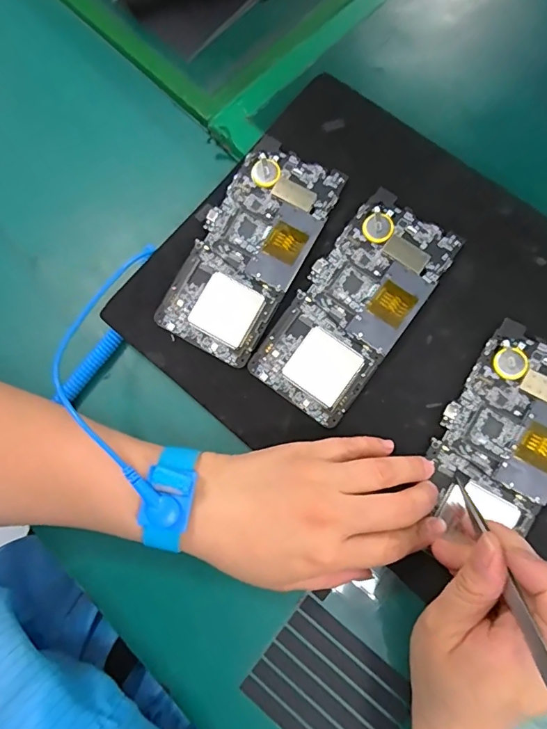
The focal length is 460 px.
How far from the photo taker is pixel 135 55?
1.198ft

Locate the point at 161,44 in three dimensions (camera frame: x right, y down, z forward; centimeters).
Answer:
(-9.2, -26.1, 37.3)

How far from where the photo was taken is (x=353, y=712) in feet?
0.94

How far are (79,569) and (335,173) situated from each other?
0.32 meters

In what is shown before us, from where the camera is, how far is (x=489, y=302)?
0.998ft

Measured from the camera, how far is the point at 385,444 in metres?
0.29

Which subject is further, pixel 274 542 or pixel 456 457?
pixel 456 457

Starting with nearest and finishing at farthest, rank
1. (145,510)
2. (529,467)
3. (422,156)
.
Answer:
(145,510), (529,467), (422,156)

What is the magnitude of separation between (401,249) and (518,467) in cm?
15.7

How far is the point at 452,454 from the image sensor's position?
293mm

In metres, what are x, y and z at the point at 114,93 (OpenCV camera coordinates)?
(-0.213, -0.362, 0.609)

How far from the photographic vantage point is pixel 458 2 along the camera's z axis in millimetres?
374

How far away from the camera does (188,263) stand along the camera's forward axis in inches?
12.61

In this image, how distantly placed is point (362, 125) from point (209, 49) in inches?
5.68

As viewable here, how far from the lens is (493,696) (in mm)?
204

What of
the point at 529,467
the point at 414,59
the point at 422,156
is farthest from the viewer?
the point at 414,59

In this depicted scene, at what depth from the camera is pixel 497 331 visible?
0.976 feet

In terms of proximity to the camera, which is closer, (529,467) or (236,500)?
(236,500)

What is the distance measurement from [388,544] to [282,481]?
0.229 feet

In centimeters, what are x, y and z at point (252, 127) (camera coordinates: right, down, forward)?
(-1.7, -18.5, 35.6)

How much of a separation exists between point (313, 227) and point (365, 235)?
3.6 cm

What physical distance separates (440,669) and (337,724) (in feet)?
0.35

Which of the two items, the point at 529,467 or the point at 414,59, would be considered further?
the point at 414,59
